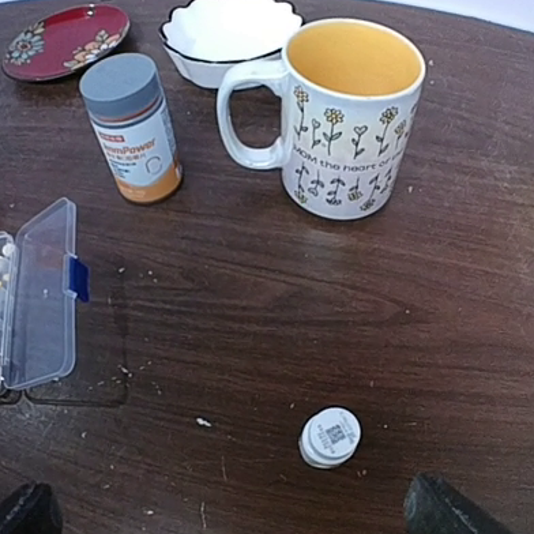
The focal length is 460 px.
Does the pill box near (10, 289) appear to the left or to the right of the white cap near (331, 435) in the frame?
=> left
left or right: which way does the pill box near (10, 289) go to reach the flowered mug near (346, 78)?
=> right
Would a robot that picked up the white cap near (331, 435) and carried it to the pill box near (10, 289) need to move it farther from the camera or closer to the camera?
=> farther
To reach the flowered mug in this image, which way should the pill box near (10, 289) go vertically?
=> up
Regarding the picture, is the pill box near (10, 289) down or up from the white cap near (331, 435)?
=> up
